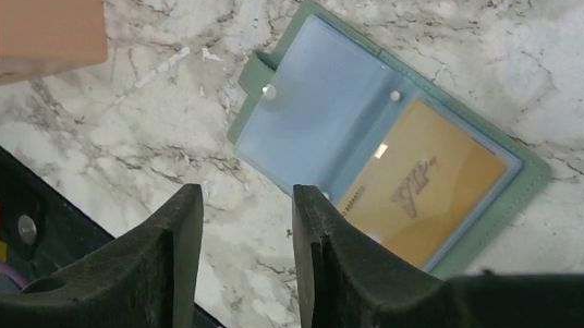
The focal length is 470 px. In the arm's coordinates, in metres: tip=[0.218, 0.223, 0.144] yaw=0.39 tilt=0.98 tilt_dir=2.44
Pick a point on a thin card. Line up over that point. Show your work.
Thin card: pixel (428, 174)
Going straight down, the gripper lands at: (384, 159)
Offset right in the picture ≈ 0.024 m
Offset up in the picture ≈ -0.007 m
Picture right, in the arm's axes = (cos(yaw), sin(yaw)) = (cos(0.39), sin(0.39)) = (0.925, 0.380)
Picture up, in the arm's axes = (-sin(yaw), cos(yaw)) = (-0.380, 0.925)
Move = offset right * picture right + offset up * picture up = 0.024 * (0.925, 0.380) + (-0.007) * (-0.380, 0.925) = (0.025, 0.003) m
New position = tip + move = (0.218, 0.223) + (0.025, 0.003) = (0.243, 0.226) m
Distance to move = sqrt(0.025^2 + 0.003^2) = 0.025 m
Lined up before the move (within 0.02 m)? 0.025 >= 0.02, so no
